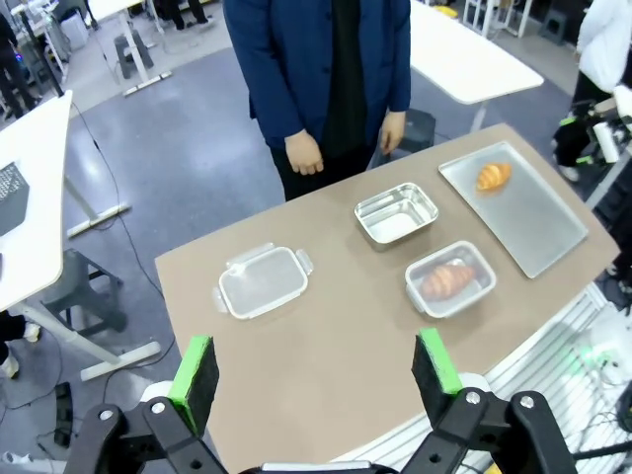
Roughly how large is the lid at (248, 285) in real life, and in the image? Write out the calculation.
True size ~ 23.5 cm
Opposite edges: (215, 302), (307, 256)
Apparent size = sqrt((307 - 215)**2 + (302 - 256)**2) = 103 px
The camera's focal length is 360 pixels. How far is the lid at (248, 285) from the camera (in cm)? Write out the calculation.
Distance = focal length * true size / apparent size = 360 * 23.5 / 103 = 82.1 cm
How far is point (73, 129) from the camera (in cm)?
263.2
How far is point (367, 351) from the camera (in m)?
0.710
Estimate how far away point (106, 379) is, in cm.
151.7
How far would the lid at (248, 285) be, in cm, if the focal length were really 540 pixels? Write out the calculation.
Distance = focal length * true size / apparent size = 540 * 23.5 / 103 = 123.2 cm
